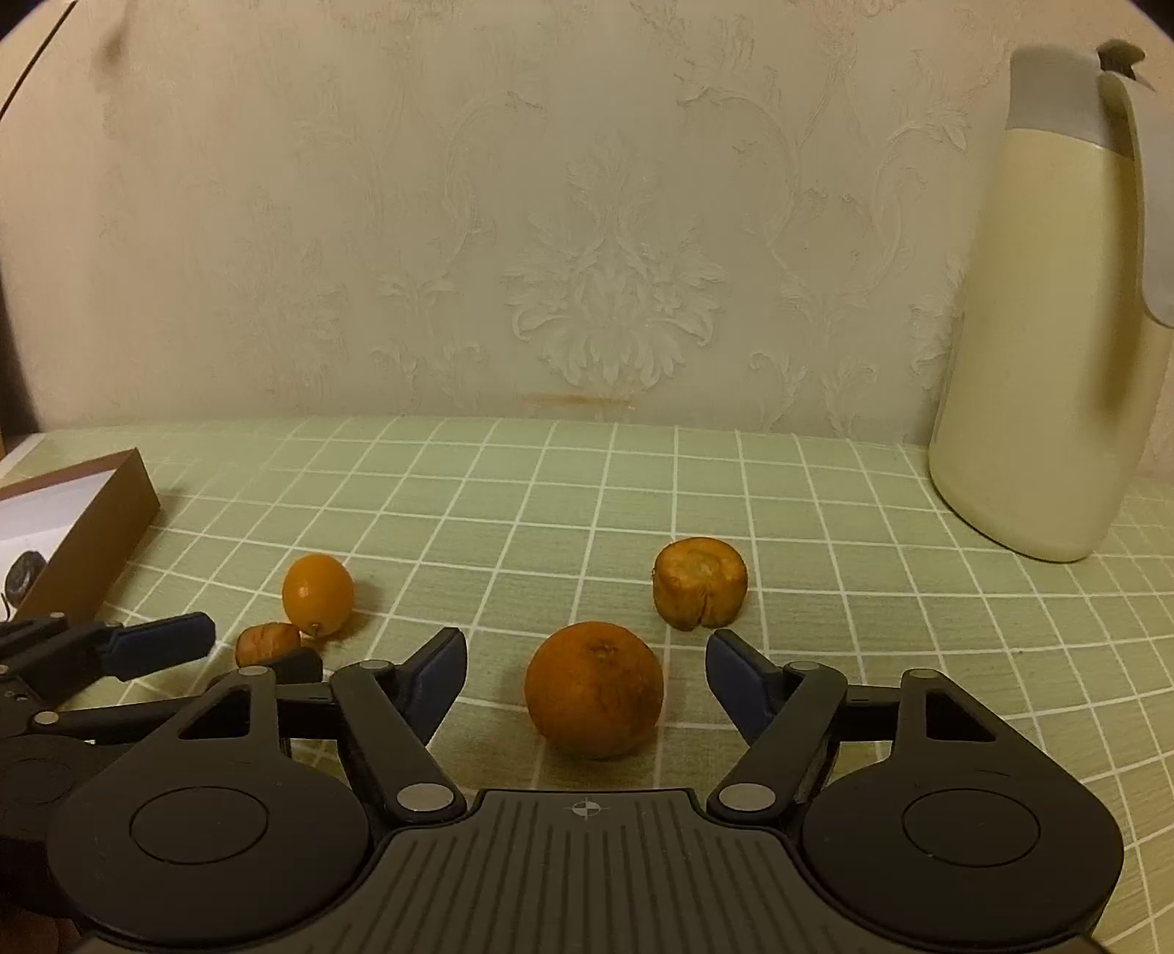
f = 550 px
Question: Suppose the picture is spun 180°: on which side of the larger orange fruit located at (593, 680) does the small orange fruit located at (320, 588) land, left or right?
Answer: Right.

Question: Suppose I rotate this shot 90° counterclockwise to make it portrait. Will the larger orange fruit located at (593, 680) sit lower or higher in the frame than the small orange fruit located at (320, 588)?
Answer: Higher.

